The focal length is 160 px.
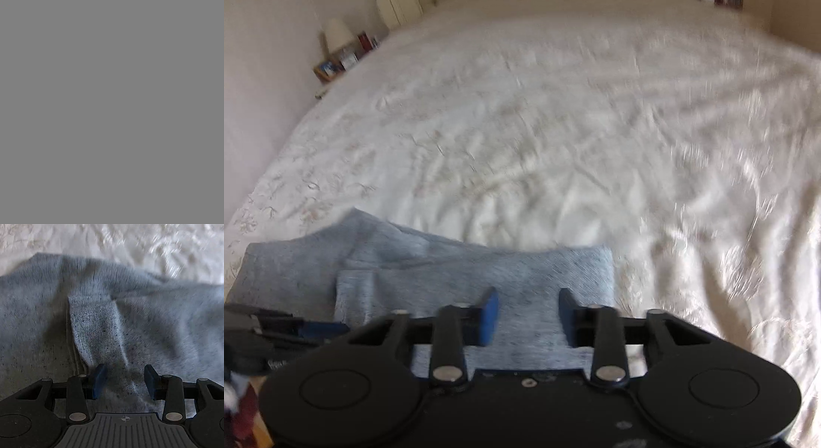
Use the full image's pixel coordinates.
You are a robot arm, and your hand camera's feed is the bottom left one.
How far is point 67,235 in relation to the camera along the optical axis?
0.235 meters

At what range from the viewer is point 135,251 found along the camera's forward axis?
235 mm

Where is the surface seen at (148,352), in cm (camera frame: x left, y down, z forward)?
(-3.5, 1.6, 15.5)

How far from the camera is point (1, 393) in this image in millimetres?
143

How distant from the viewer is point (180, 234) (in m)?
0.278

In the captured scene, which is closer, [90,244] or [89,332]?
[89,332]

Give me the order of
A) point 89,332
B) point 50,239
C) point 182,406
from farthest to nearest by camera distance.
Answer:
point 50,239 > point 89,332 > point 182,406

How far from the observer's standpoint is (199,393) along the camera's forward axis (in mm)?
75

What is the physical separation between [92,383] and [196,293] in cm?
16.7

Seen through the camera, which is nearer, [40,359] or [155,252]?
[40,359]

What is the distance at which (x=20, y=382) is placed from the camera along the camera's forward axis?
15.0 centimetres

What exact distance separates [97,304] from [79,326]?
2.8 cm

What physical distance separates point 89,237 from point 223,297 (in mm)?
232

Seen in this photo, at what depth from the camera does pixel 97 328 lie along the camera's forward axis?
5.84 inches

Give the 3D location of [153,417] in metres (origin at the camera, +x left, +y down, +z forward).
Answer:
(-0.017, 0.035, 0.062)

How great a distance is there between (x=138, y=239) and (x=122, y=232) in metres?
0.034

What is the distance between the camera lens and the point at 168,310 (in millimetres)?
169
